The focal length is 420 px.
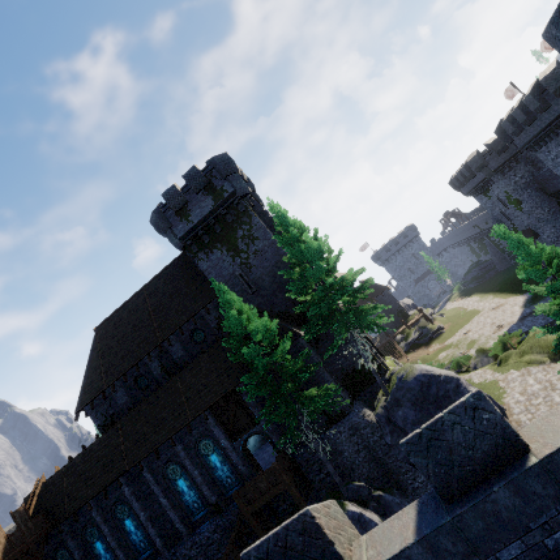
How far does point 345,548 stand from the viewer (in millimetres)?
6501

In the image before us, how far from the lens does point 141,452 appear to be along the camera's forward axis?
94.7ft

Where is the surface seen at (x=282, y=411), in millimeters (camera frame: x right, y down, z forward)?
(28, 6958, 22525)

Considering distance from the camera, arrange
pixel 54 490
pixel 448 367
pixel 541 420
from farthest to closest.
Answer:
pixel 448 367 → pixel 54 490 → pixel 541 420

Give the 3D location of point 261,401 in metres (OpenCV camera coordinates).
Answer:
(-1.33, 7.96, 27.85)

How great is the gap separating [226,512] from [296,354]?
1134 cm

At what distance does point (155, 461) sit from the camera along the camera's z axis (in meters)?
29.0

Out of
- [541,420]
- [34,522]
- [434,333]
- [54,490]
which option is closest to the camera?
[541,420]

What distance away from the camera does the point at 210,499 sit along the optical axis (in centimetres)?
2782

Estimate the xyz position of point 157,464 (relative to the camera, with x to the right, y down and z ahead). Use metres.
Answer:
(-8.64, 12.76, 28.95)

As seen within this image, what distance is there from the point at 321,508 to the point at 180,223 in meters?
27.4

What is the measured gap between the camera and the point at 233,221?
3157 centimetres

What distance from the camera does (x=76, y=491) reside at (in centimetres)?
3007

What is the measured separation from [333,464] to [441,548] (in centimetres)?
2212

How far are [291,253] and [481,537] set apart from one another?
63.5ft

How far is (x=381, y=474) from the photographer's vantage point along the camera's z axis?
25555 millimetres

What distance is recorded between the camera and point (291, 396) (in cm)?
2460

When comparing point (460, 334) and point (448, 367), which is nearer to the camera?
point (448, 367)

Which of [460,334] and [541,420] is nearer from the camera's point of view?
[541,420]

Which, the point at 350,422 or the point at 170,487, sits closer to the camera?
the point at 350,422

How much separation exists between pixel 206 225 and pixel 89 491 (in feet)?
69.0

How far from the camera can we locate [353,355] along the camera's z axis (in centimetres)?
2991

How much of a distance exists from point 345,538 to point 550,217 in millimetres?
52009
